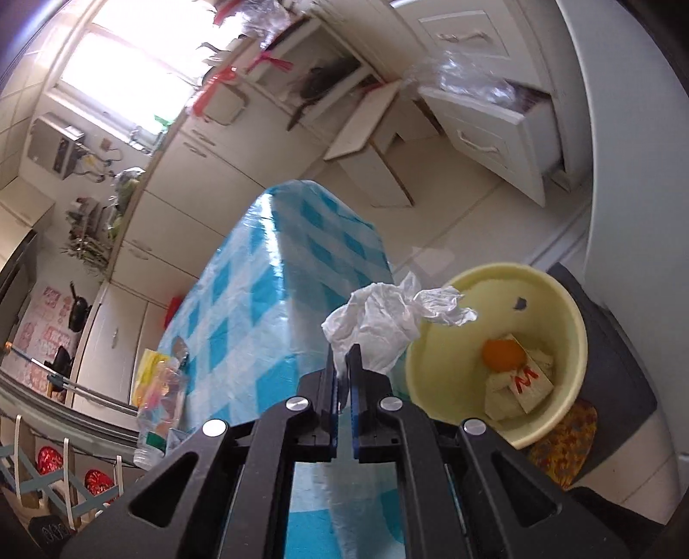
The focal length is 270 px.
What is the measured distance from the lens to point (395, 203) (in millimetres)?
801

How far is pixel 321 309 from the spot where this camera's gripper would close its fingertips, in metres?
0.131

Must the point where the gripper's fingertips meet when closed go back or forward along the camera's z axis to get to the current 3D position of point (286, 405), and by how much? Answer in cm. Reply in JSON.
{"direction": "back", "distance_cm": 5.3}

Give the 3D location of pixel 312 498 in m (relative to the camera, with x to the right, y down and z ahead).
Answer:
(-0.019, 0.124, 0.120)

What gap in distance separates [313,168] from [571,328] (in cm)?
128.4

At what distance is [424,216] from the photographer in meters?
0.724

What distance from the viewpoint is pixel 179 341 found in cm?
39.7

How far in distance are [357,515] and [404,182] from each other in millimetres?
900

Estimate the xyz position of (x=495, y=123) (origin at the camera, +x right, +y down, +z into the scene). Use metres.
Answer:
(0.258, -0.284, 0.334)

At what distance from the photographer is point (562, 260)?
0.417 meters

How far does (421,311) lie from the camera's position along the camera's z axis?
13.0 cm

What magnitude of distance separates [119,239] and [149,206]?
317mm

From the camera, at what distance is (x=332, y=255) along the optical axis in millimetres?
415

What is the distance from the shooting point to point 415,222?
29.10 inches

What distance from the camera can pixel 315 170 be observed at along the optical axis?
124.6 centimetres

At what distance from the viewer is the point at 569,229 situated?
419mm

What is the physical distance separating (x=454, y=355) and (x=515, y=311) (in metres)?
0.122

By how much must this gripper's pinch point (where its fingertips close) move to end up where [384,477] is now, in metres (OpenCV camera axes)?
(0.027, 0.098, 0.024)

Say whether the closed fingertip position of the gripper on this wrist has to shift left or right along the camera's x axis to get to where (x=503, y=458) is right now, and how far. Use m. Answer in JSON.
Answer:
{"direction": "right", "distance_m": 0.041}

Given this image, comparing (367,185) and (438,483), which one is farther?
(367,185)

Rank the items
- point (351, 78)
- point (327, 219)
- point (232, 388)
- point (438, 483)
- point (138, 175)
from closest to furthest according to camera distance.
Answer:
point (438, 483) → point (232, 388) → point (327, 219) → point (351, 78) → point (138, 175)

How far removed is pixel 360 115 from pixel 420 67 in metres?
0.324

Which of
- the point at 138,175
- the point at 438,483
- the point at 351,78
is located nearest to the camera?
the point at 438,483

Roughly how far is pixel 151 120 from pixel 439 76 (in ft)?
5.963

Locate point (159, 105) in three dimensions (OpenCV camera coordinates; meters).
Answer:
(-1.189, -1.174, 1.073)

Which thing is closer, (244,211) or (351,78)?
(351,78)

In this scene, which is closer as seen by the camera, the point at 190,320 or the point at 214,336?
the point at 214,336
